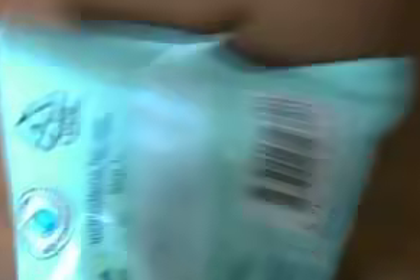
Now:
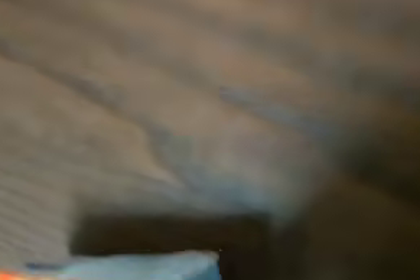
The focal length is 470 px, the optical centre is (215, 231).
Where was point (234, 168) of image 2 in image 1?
out of view
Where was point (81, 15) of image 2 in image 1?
out of view
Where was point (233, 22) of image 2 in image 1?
out of view
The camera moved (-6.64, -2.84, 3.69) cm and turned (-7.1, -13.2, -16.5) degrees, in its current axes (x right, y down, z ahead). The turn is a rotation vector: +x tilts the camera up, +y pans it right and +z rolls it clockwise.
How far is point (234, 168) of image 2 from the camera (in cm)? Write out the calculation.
Match in image 1: out of view, so can't triangulate
Depth by eye ≈ 11.0 cm
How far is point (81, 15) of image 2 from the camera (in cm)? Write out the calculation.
Match in image 1: out of view, so can't triangulate
Depth by eye ≈ 12.1 cm
